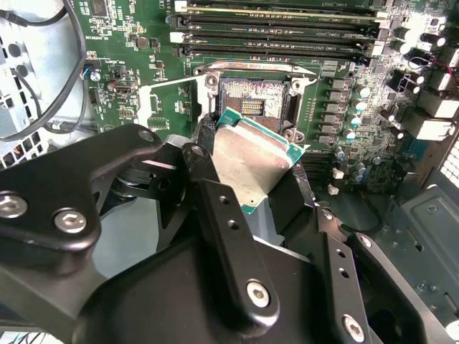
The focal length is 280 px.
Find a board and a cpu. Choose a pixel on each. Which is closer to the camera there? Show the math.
Board: at (122, 72), depth ≈ 23.4 cm
Cpu: at (254, 158), depth ≈ 13.8 cm
Compare the depths: 13.8 < 23.4
Answer: cpu
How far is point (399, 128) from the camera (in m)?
0.26
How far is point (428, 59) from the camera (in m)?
0.21
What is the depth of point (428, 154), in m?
0.25
